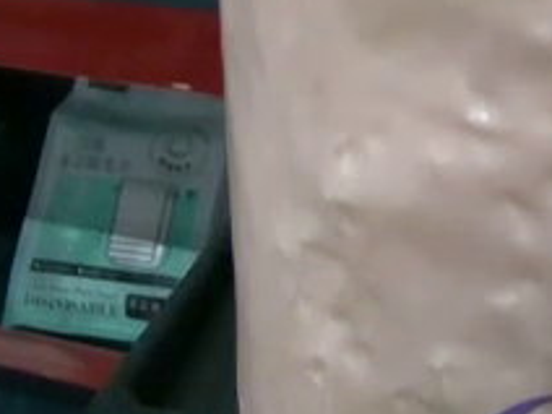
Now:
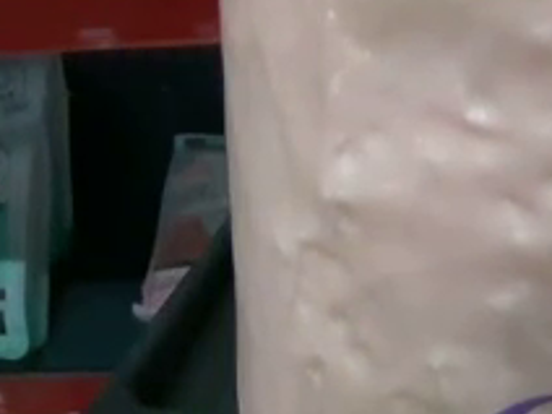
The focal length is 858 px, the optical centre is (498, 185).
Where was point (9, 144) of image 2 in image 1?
[208, 132]
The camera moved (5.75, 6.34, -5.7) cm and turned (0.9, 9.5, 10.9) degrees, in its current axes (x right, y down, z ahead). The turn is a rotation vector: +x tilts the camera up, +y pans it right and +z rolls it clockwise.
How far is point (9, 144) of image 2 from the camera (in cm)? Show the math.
In image 1: (208, 132)
Lens distortion: small
Corrected for the turn = (208, 132) rotated by (-0.9, -9.5, -10.9) degrees = (35, 216)
Parallax in y = 216 - 144 = 72 px
Pixels from centre = 216 - 185 = 31 px
Depth = (focal length * move down - pixels from centre * move ahead) / parallax = (858 * 6.34 - 31 * (-5.7)) / 72 = (5439.72 - (-176.7)) / 72 = 5616.42 / 72 = 78.0 cm
